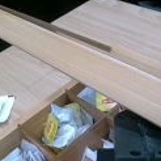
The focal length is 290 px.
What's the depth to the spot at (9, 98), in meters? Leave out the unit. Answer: 0.486
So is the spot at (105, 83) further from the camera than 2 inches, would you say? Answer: yes
